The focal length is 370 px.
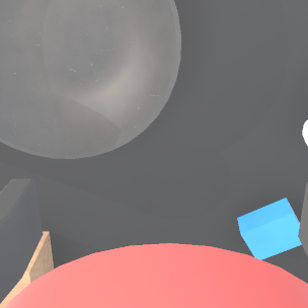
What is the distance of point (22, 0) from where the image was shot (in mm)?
234

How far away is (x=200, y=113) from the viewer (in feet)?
0.882

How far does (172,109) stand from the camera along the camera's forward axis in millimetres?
269

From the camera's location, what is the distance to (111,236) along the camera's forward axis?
0.331 m

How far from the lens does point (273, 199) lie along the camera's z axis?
30.1 centimetres

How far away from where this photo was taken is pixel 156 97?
23.2 cm

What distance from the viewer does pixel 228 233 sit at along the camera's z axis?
32.1 centimetres

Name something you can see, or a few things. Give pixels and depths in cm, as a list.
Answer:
- bowl (50, 26): 24.1 cm
- block (270, 229): 29.1 cm
